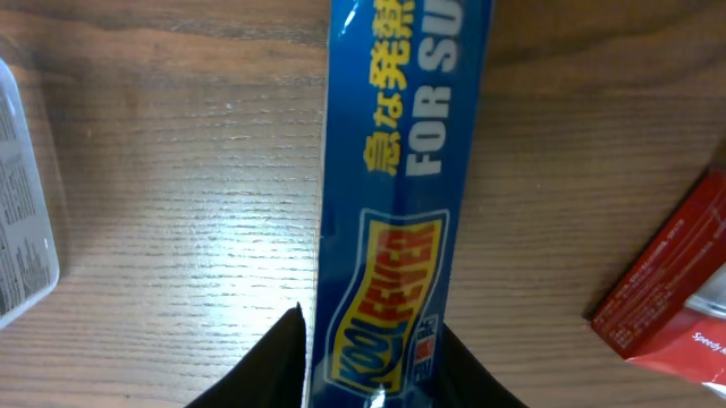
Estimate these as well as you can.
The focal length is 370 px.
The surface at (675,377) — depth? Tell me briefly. From the lens, the surface at (675,377) is about 0.185 metres away.
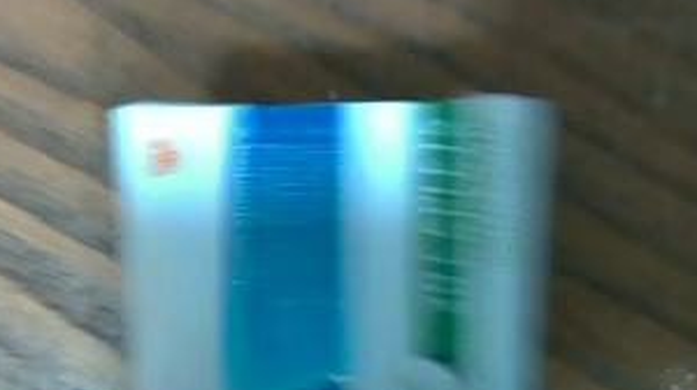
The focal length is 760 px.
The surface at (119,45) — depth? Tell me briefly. From the lens, the surface at (119,45) is about 0.123 metres away.
